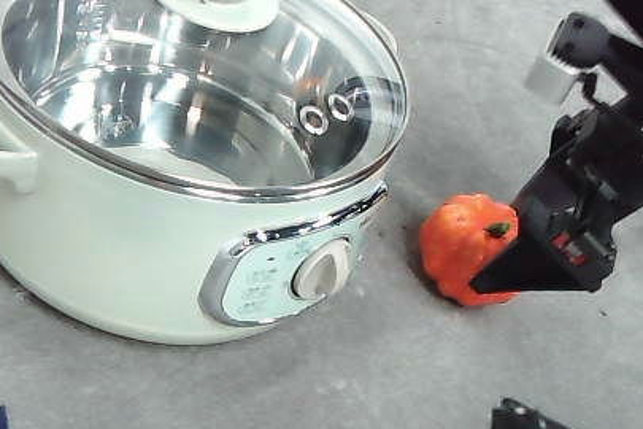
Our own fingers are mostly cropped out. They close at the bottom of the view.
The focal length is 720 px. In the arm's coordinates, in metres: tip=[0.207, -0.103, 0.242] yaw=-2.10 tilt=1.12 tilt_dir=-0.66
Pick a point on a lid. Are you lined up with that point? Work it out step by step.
Lid: pixel (238, 97)
Where the gripper would land if lowered vertically: below the picture
Offset right in the picture ≈ 0.034 m
Offset up in the picture ≈ 0.363 m
Picture right, in the arm's axes = (cos(yaw), sin(yaw)) = (cos(-2.10), sin(-2.10)) = (-0.505, -0.863)
Picture up, in the arm's axes = (-sin(yaw), cos(yaw)) = (0.863, -0.505)
Move = offset right * picture right + offset up * picture up = 0.034 * (-0.505, -0.863) + 0.363 * (0.863, -0.505) = (0.296, -0.213) m
Target = tip + move = (0.207, -0.103) + (0.296, -0.213) = (0.503, -0.316) m
Length of the move = sqrt(0.296^2 + (-0.213)^2) = 0.365 m
Lined up (within 0.02 m)? 0.365 >= 0.02, so no
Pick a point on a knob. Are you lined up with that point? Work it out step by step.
Knob: pixel (324, 272)
Where the gripper would land if lowered vertically: below the picture
Offset right in the picture ≈ 0.077 m
Offset up in the picture ≈ 0.189 m
Picture right, in the arm's axes = (cos(yaw), sin(yaw)) = (cos(-2.10), sin(-2.10)) = (-0.505, -0.863)
Picture up, in the arm's axes = (-sin(yaw), cos(yaw)) = (0.863, -0.505)
Move = offset right * picture right + offset up * picture up = 0.077 * (-0.505, -0.863) + 0.189 * (0.863, -0.505) = (0.124, -0.162) m
Target = tip + move = (0.207, -0.103) + (0.124, -0.162) = (0.331, -0.265) m
Length of the move = sqrt(0.124^2 + (-0.162)^2) = 0.204 m
Lined up (within 0.02 m)? 0.204 >= 0.02, so no
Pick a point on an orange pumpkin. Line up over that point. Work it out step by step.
Orange pumpkin: pixel (472, 228)
Where the gripper would land if lowered vertically: below the picture
Offset right in the picture ≈ 0.197 m
Offset up in the picture ≈ 0.282 m
Picture right, in the arm's axes = (cos(yaw), sin(yaw)) = (cos(-2.10), sin(-2.10)) = (-0.505, -0.863)
Picture up, in the arm's axes = (-sin(yaw), cos(yaw)) = (0.863, -0.505)
Move = offset right * picture right + offset up * picture up = 0.197 * (-0.505, -0.863) + 0.282 * (0.863, -0.505) = (0.144, -0.312) m
Target = tip + move = (0.207, -0.103) + (0.144, -0.312) = (0.351, -0.415) m
Length of the move = sqrt(0.144^2 + (-0.312)^2) = 0.344 m
Lined up before the move (within 0.02 m)? 0.344 >= 0.02, so no
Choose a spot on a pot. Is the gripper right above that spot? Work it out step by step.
Pot: pixel (183, 113)
Where the gripper would land if lowered vertically: below the picture
Offset right in the picture ≈ -0.002 m
Offset up in the picture ≈ 0.359 m
Picture right, in the arm's axes = (cos(yaw), sin(yaw)) = (cos(-2.10), sin(-2.10)) = (-0.505, -0.863)
Picture up, in the arm's axes = (-sin(yaw), cos(yaw)) = (0.863, -0.505)
Move = offset right * picture right + offset up * picture up = -0.002 * (-0.505, -0.863) + 0.359 * (0.863, -0.505) = (0.311, -0.180) m
Target = tip + move = (0.207, -0.103) + (0.311, -0.180) = (0.518, -0.283) m
Length of the move = sqrt(0.311^2 + (-0.180)^2) = 0.359 m
Lined up (within 0.02 m)? 0.359 >= 0.02, so no
